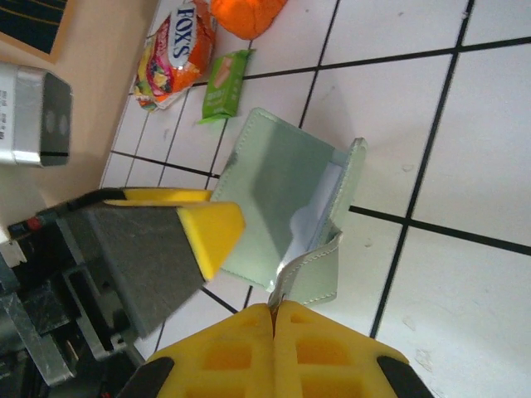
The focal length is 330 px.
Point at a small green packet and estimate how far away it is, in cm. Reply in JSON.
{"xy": [224, 89], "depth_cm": 31.0}
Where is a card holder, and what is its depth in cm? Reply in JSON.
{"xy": [292, 184], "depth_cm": 20.5}
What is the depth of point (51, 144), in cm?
14.5
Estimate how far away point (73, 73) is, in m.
0.56
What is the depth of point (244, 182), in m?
0.20
